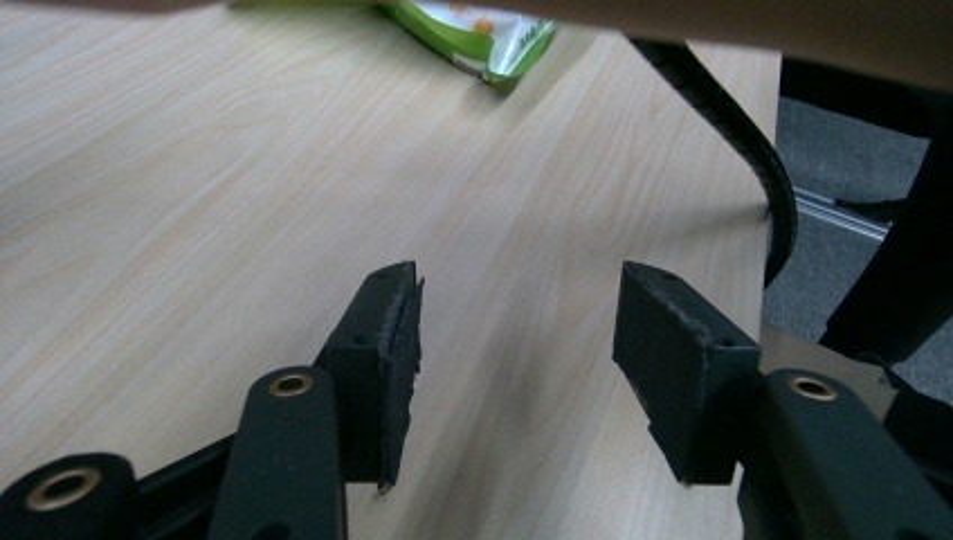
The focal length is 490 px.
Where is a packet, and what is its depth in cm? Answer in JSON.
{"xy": [491, 39], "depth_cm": 25.1}
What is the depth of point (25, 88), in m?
0.230
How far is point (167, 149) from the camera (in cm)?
21.6
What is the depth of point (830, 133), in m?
1.399
